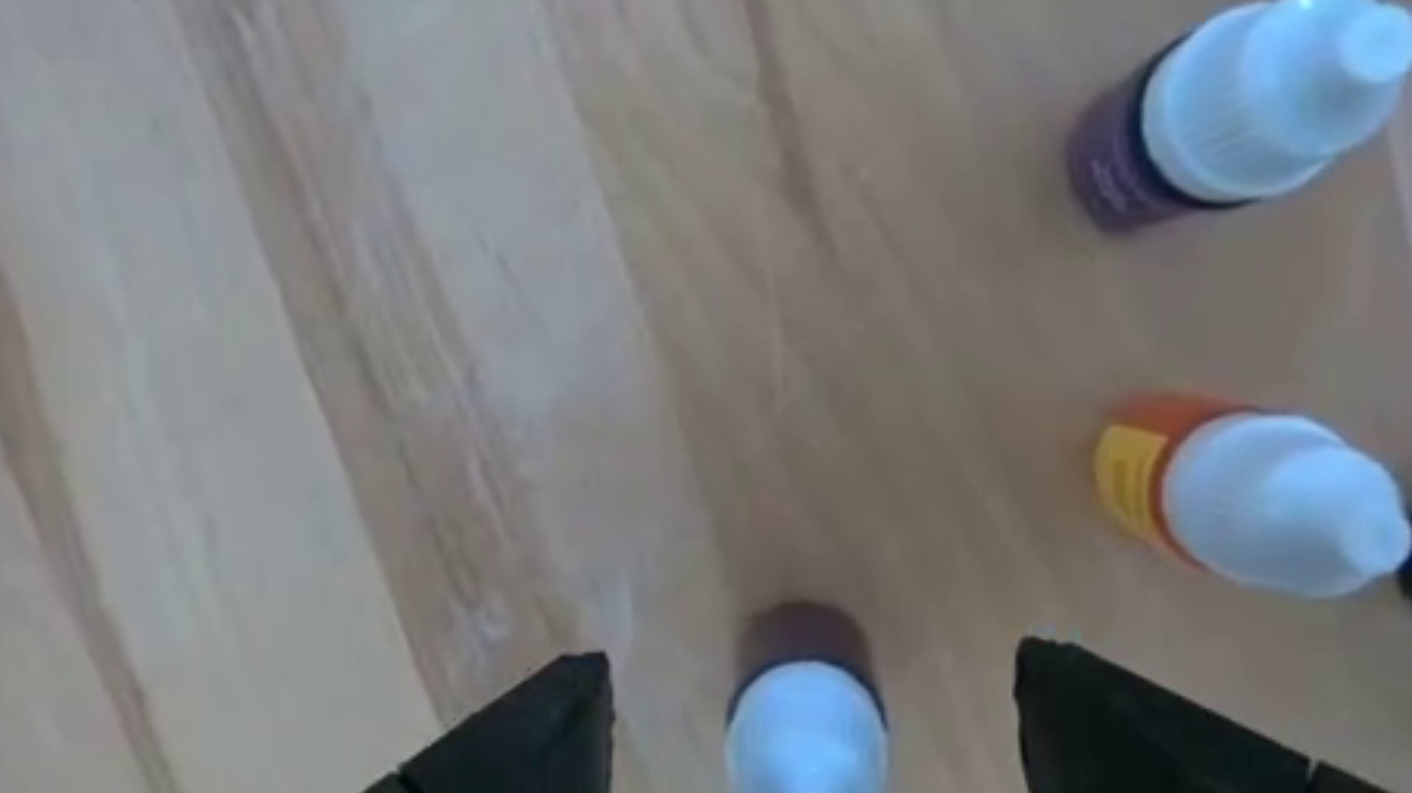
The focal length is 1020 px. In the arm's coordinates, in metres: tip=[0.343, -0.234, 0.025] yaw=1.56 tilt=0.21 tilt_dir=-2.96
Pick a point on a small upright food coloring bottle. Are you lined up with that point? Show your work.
Small upright food coloring bottle: at (798, 750)
Spot straight below the gripper: (806, 662)
Error right in the image ≈ -0.001 m
Error up in the image ≈ -0.006 m
Image right, in the arm's axes = (cos(yaw), sin(yaw)) = (cos(1.56), sin(1.56)) = (0.011, 1.000)
Image up, in the arm's axes = (-sin(yaw), cos(yaw)) = (-1.000, 0.011)
Move = error right · image right + error up · image up = -0.001 · (0.011, 1.000) + (-0.006) · (-1.000, 0.011) = (0.006, -0.001) m
Target = tip + move = (0.343, -0.234) + (0.006, -0.001) = (0.349, -0.235) m
Distance to move = √(0.006² + (-0.001)²) = 0.006 m
Lined up (within 0.02 m)? 0.006 < 0.02, so yes
